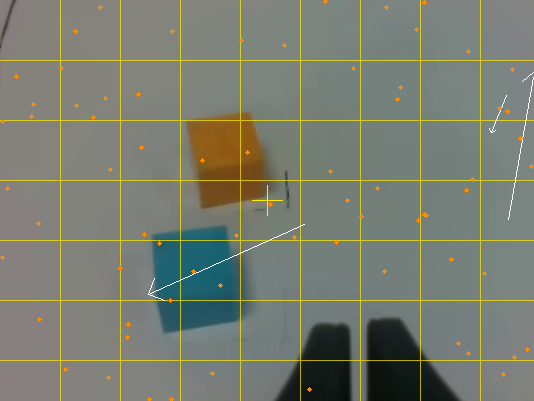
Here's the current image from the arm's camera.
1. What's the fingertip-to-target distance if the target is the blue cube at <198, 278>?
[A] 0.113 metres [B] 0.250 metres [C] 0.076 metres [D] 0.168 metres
B
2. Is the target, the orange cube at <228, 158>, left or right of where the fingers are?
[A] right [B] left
B
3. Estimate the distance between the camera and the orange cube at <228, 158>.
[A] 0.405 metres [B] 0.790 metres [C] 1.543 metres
A
